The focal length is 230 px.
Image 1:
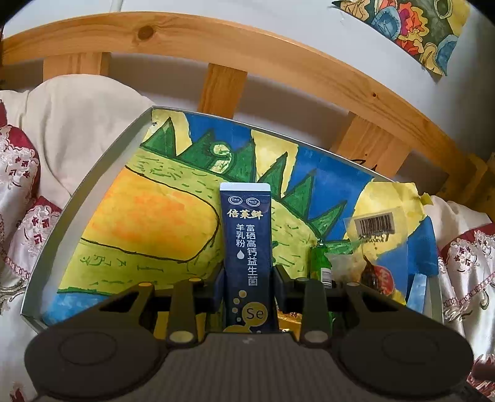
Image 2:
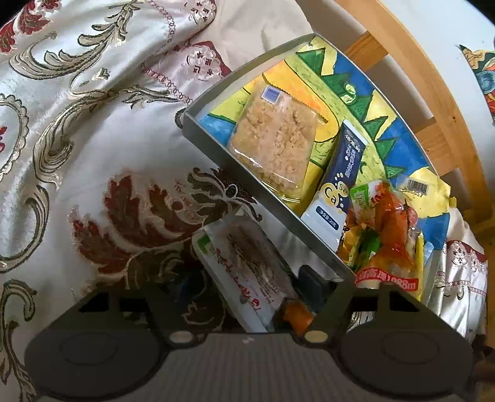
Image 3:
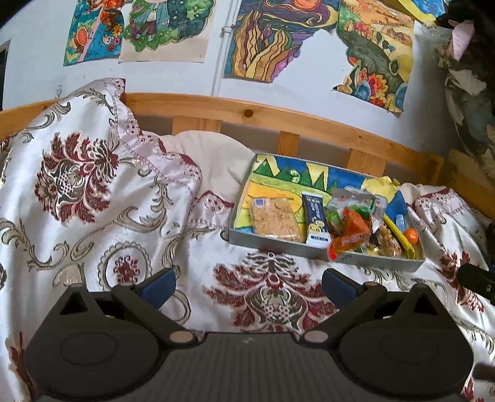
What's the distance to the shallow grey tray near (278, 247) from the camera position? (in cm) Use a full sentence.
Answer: In this image, the depth of the shallow grey tray near (278, 247) is roughly 34.1 centimetres.
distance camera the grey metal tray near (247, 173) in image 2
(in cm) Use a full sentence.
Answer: Relative to the camera, the grey metal tray near (247, 173) in image 2 sits at a depth of 16.7 centimetres.
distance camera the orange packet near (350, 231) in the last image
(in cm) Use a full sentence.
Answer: The orange packet near (350, 231) in the last image is at a depth of 31.4 centimetres.
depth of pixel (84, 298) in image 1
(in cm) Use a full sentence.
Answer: Relative to the camera, pixel (84, 298) in image 1 sits at a depth of 13.6 centimetres.
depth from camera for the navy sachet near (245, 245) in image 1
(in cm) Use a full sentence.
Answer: The camera is separated from the navy sachet near (245, 245) in image 1 by 13.5 centimetres.
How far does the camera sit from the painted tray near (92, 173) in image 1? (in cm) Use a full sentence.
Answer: The painted tray near (92, 173) in image 1 sits 16.4 centimetres from the camera.
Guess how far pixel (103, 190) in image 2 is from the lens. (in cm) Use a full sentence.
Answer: Pixel (103, 190) in image 2 is at a depth of 13.1 centimetres.
